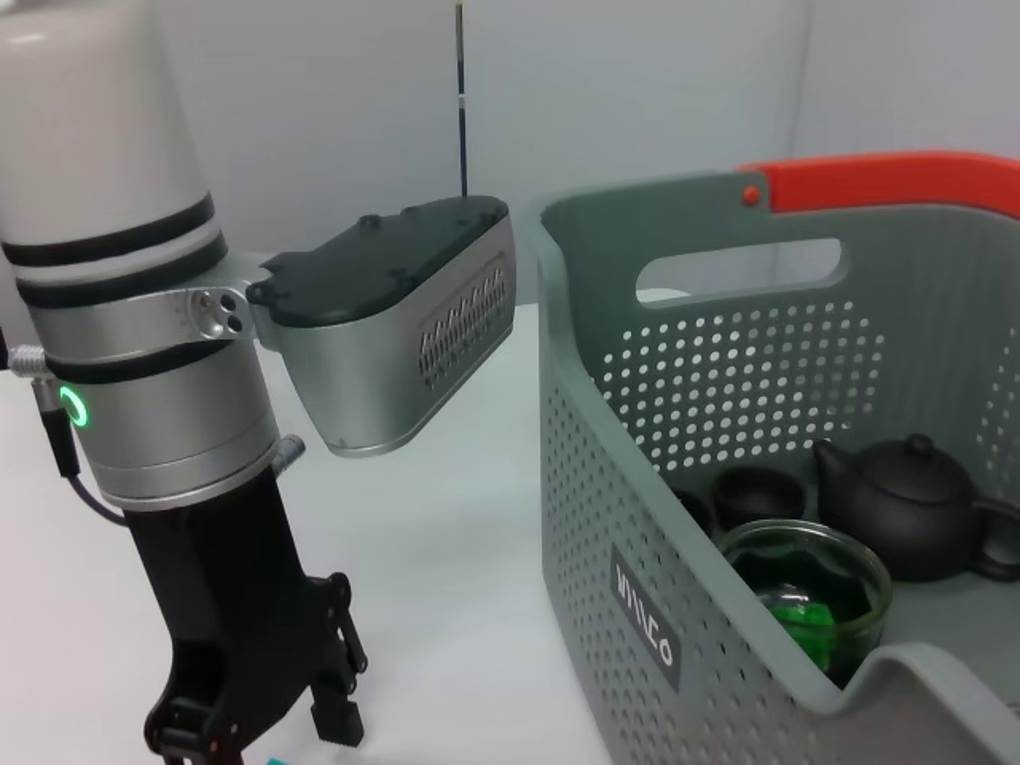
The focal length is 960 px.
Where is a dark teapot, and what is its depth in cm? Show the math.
Pixel: (909, 501)
Edge pixels: (916, 435), (916, 580)
Span in the image = 580 − 435 = 145 px
Real span ≈ 7.3 cm
Depth = focal length × real span / span in the image = 960 × 7.3 / 145 = 48.3 cm
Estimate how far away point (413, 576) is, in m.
0.501
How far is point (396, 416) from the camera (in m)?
0.270
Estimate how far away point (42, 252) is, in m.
0.251
